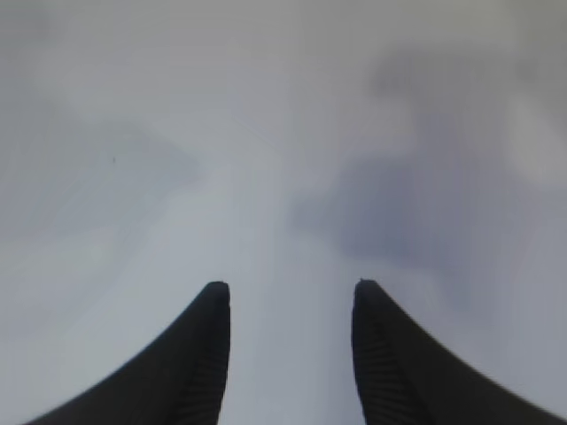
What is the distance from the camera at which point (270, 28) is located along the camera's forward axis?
0.298 meters

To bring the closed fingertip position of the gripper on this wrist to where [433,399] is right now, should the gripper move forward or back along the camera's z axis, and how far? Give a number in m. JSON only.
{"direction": "back", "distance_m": 0.052}

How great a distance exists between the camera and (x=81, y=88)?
0.285 metres

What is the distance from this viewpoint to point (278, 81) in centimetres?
29.5

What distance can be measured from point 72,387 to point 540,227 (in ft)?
1.035

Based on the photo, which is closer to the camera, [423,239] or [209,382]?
[209,382]

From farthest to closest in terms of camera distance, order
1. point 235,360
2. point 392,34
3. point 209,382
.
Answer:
point 392,34, point 235,360, point 209,382

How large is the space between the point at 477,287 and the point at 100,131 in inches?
10.44

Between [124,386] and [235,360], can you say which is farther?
[235,360]

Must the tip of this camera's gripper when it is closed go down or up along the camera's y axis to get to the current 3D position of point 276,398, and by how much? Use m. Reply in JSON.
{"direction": "down", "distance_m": 0.089}

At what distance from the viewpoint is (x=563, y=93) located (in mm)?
307

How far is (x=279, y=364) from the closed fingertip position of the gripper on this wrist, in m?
0.168

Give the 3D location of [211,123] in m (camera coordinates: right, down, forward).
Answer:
(-0.048, -0.049, 0.288)

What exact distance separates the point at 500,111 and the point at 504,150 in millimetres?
27

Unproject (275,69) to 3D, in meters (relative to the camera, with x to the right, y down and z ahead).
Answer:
(-0.006, -0.087, 0.295)

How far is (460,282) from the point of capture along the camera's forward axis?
0.287 meters

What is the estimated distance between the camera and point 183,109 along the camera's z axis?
28.8 centimetres

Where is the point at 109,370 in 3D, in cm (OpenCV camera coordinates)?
(-10.5, 10.5, 26.6)

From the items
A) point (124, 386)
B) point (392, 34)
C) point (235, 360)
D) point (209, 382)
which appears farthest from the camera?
point (392, 34)

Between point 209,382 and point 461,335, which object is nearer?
point 209,382

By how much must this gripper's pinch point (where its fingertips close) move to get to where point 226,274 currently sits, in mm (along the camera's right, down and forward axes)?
(-39, 14, 158)

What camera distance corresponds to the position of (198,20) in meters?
0.295

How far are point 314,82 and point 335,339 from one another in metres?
0.170

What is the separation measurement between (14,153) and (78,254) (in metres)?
0.076

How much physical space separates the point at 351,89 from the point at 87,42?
17.8 cm

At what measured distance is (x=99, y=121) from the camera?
28.3 cm

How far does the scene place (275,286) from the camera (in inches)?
10.99
